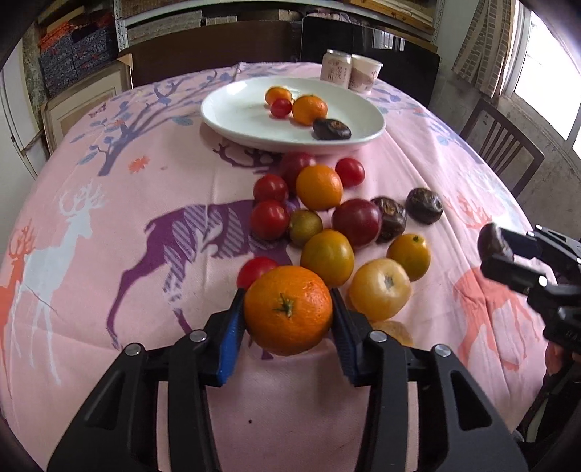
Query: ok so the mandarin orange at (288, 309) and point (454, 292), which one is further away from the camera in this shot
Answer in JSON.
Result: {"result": "point (454, 292)"}
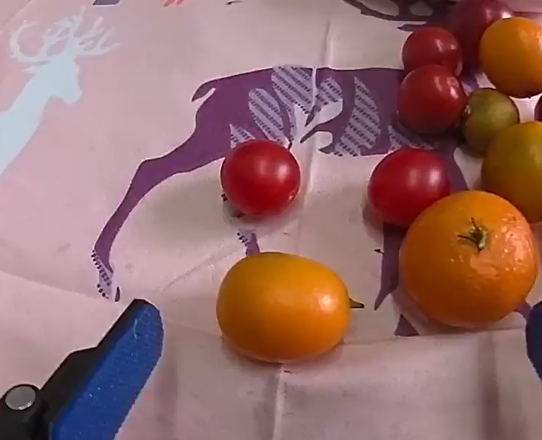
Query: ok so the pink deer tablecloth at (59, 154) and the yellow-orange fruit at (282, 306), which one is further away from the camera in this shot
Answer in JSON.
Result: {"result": "pink deer tablecloth"}
